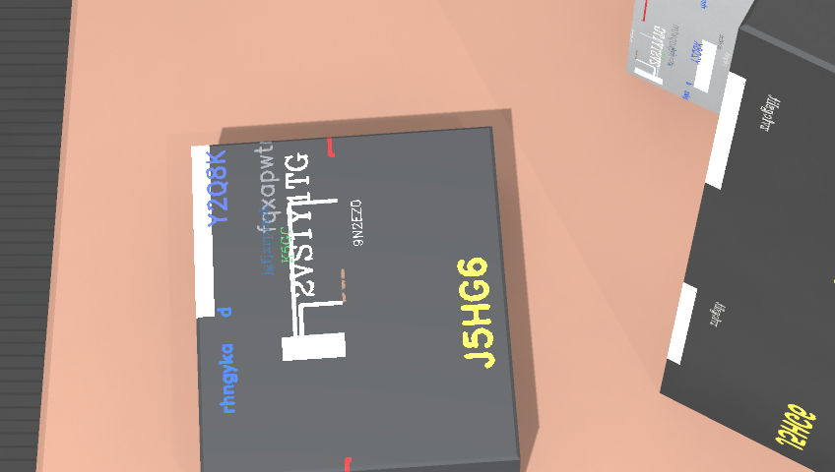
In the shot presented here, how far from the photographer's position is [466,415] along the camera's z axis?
0.53m

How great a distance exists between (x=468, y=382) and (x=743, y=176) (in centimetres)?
11.5

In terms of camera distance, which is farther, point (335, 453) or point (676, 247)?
point (676, 247)

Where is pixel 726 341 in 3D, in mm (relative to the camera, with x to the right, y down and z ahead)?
(68, 23, 516)

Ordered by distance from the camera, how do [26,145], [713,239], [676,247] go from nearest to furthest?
[713,239] → [676,247] → [26,145]

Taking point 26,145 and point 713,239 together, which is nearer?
point 713,239

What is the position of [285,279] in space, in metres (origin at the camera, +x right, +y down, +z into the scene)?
(-0.031, 0.010, 0.548)

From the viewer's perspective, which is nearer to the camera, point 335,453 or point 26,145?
point 335,453

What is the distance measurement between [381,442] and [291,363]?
0.03 m

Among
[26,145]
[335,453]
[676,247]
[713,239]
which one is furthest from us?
[26,145]

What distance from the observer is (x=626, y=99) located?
597 millimetres

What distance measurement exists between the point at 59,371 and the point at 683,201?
0.525 ft

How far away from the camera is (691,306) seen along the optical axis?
20.04 inches

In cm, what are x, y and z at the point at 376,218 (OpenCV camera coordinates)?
(-1.0, -0.4, 55.3)

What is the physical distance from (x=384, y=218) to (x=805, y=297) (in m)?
0.12

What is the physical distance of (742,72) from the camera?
408 millimetres

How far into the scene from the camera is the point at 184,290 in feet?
1.90

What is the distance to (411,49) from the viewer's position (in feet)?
1.98

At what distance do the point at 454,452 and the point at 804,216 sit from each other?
120 millimetres

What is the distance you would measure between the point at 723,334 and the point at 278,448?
104 millimetres

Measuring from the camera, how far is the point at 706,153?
591 mm

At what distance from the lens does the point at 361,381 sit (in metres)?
0.54

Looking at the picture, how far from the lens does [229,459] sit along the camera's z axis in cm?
53.0
